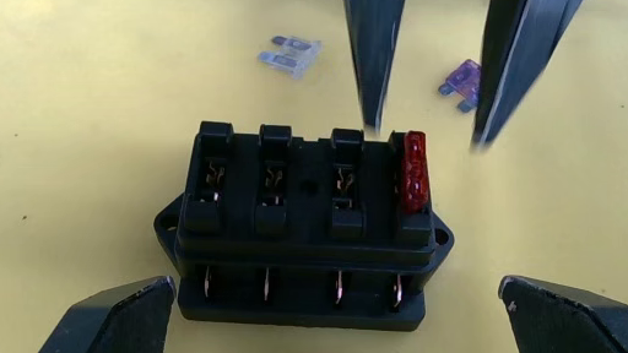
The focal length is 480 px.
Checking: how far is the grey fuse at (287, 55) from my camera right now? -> Estimated at 183 millimetres.
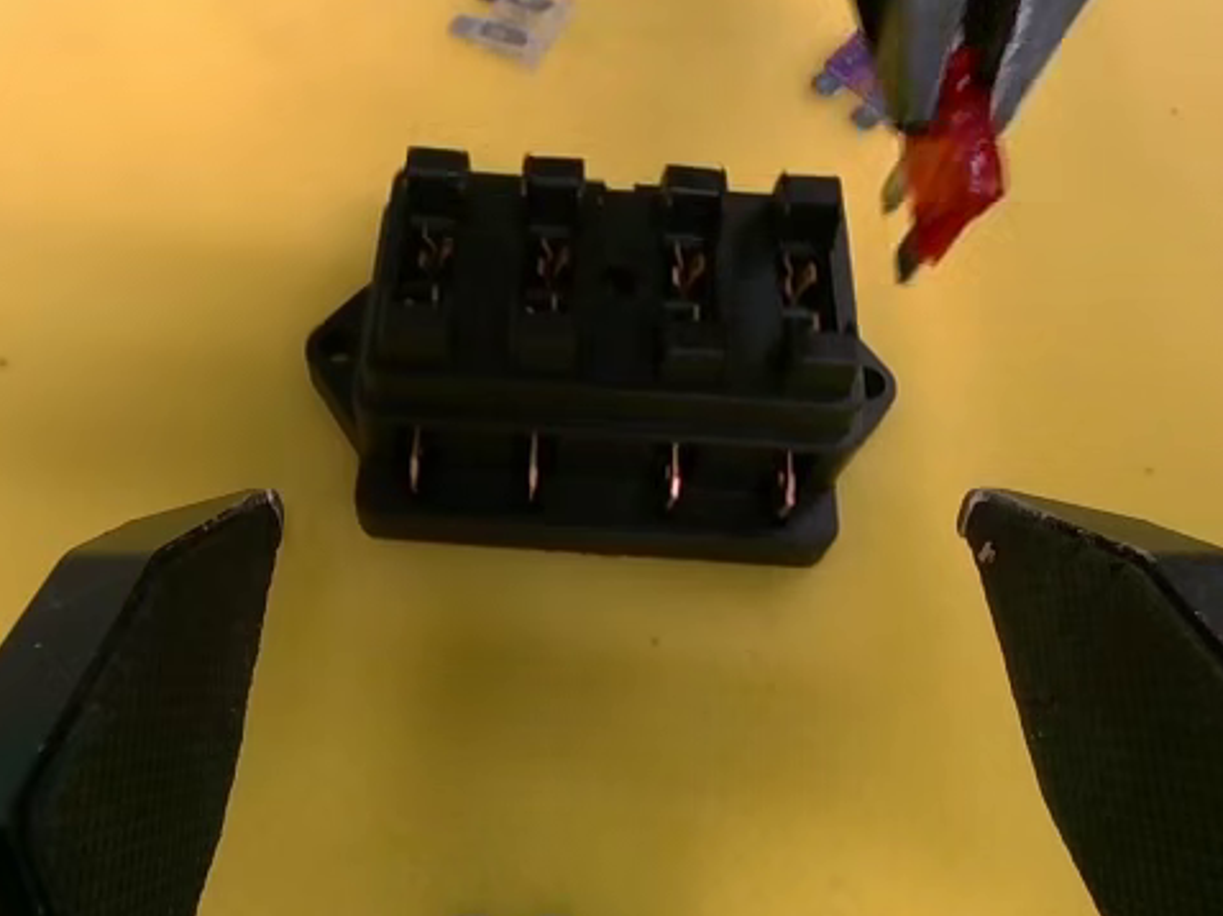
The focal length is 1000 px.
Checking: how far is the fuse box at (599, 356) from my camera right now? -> Estimated at 124 millimetres.
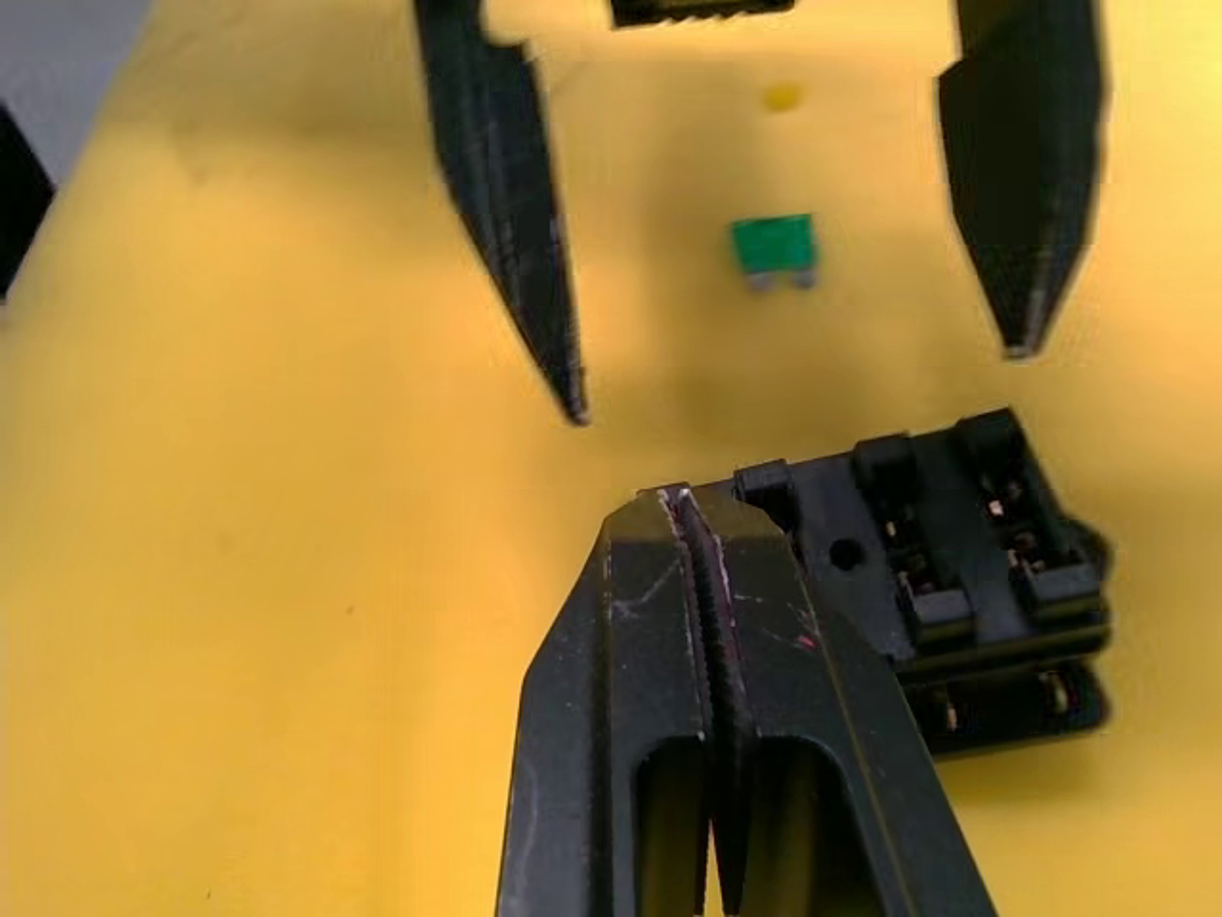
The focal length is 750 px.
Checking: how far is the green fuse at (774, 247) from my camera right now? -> Estimated at 162 millimetres.
